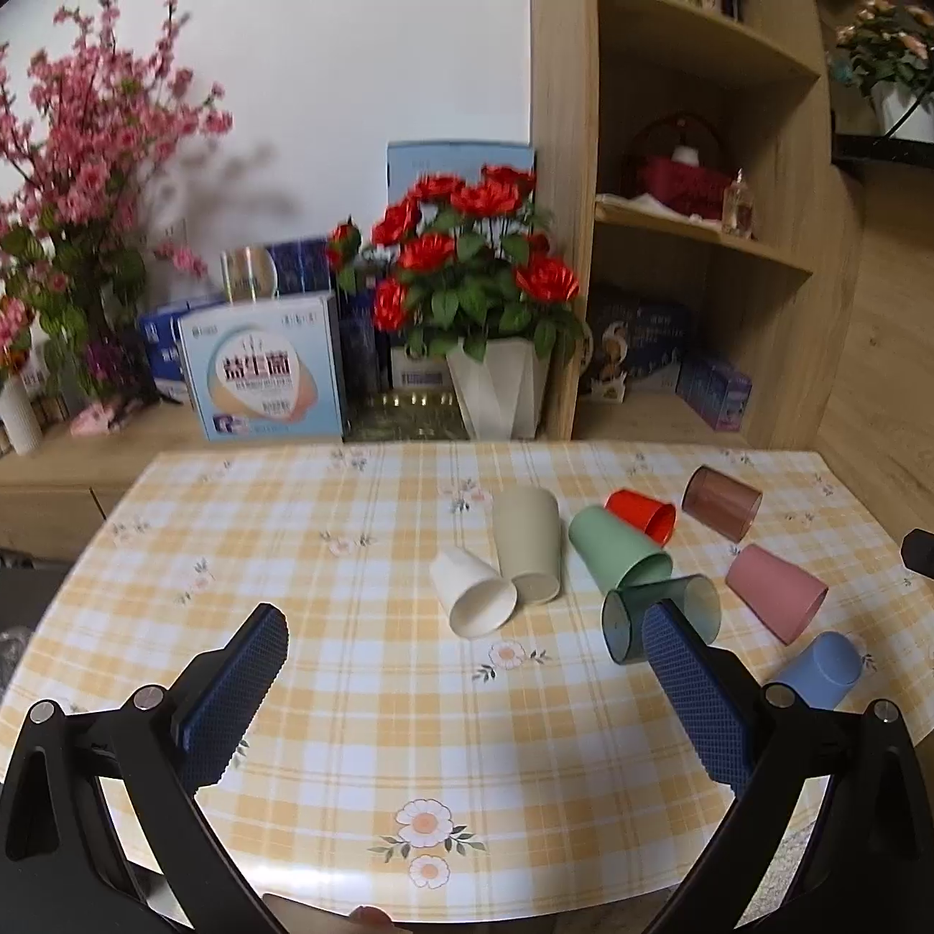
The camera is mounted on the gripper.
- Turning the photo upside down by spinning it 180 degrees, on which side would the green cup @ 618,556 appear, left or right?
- Left.
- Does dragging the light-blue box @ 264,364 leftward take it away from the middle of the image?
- Yes.
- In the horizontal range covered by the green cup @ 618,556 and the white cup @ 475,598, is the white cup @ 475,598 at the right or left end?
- Left.
